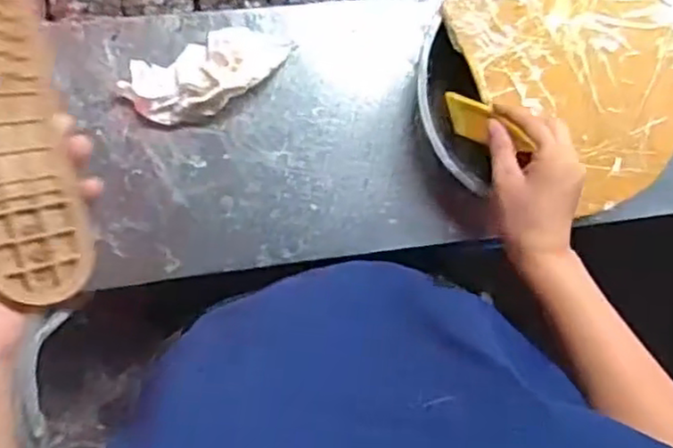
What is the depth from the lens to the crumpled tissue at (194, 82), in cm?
60.0
